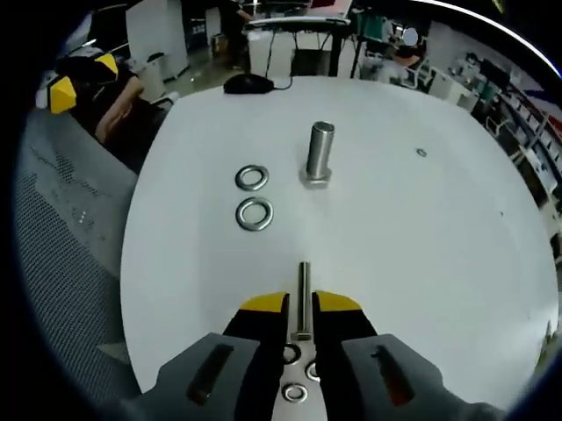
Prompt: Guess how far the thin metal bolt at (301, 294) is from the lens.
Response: 5.2 inches.

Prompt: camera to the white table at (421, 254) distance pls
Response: 6.0 inches.

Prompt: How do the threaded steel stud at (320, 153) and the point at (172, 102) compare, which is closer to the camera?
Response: The threaded steel stud at (320, 153).

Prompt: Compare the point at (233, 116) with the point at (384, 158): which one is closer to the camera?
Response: The point at (384, 158).

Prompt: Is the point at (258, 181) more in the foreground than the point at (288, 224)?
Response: No.

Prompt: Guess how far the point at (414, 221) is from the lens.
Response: 6.8 inches.

